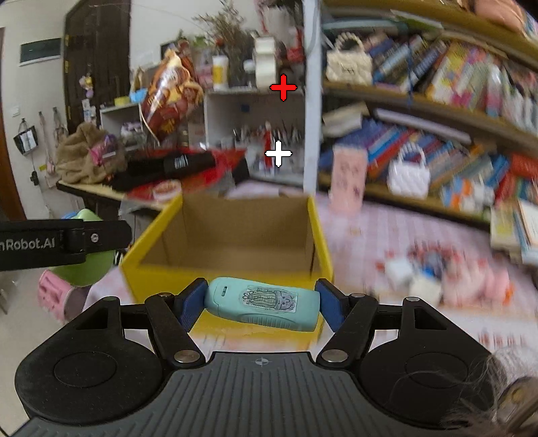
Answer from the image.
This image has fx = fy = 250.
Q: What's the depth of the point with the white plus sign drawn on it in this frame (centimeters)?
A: 81.8
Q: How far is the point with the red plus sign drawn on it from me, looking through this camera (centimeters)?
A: 69.6
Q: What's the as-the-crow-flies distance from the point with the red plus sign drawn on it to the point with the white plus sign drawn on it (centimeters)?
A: 22.2
